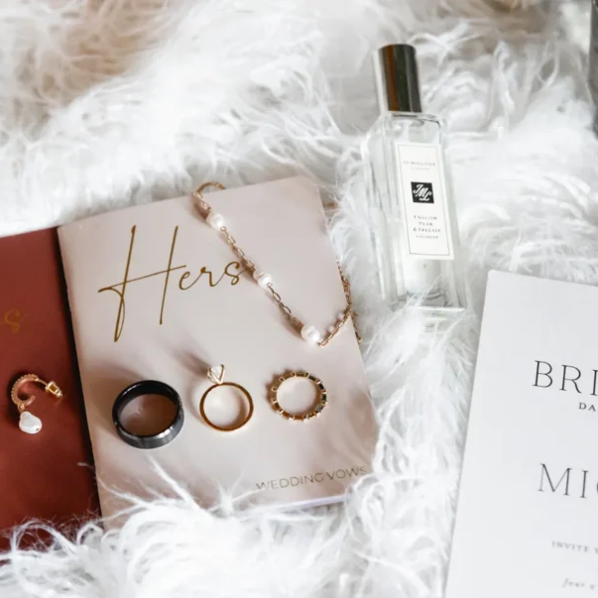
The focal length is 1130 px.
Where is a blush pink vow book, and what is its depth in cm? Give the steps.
Location: (217, 321)
Endpoints: (138, 208), (311, 504)
Size in pixels = √((311 − 138)² + (504 − 208)²) = 343 px
Real size ≈ 12.8 cm
Depth = focal length × real size ÷ size in pixels = 1130 × 12.8 ÷ 343 = 42.2 cm
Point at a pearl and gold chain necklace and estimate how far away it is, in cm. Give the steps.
Location: (268, 279)
Endpoints: (192, 199), (359, 341)
Size in pixels = √((359 − 192)² + (341 − 199)²) = 219 px
Real size ≈ 8.3 cm
Depth = focal length × real size ÷ size in pixels = 1130 × 8.3 ÷ 219 = 42.8 cm
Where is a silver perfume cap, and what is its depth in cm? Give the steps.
Location: (398, 78)
Endpoints: (393, 45), (403, 112)
Size in pixels = √((403 − 393)² + (112 − 45)²) = 68 px
Real size ≈ 2.6 cm
Depth = focal length × real size ÷ size in pixels = 1130 × 2.6 ÷ 68 = 43.2 cm
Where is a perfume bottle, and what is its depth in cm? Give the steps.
Location: (412, 193)
Endpoints: (392, 45), (426, 306)
Size in pixels = √((426 − 392)² + (306 − 45)²) = 263 px
Real size ≈ 9.9 cm
Depth = focal length × real size ÷ size in pixels = 1130 × 9.9 ÷ 263 = 42.5 cm
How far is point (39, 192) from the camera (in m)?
0.443
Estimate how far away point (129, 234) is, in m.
0.437
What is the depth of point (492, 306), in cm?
41.9
